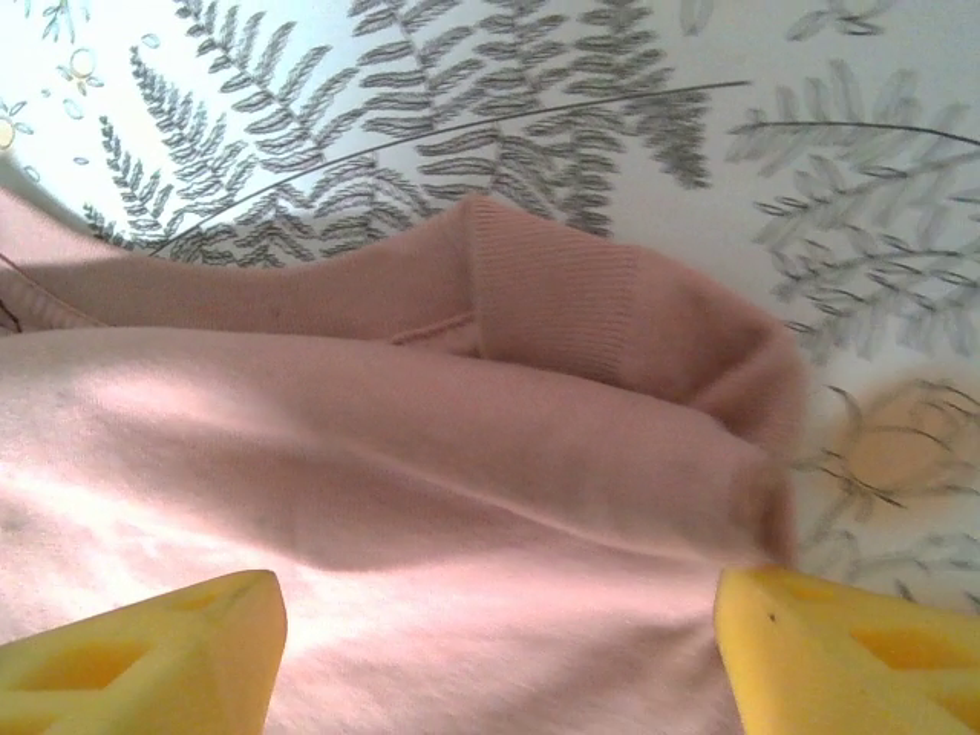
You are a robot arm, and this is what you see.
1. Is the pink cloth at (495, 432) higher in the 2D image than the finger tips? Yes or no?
Yes
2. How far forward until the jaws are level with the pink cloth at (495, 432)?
Approx. 14 millimeters
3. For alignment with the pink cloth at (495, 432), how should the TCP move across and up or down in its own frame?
1 millimeter to the left, 21 millimeters up
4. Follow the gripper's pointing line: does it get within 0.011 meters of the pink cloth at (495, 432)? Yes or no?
No
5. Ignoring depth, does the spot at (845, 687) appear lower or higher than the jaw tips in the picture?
Lower
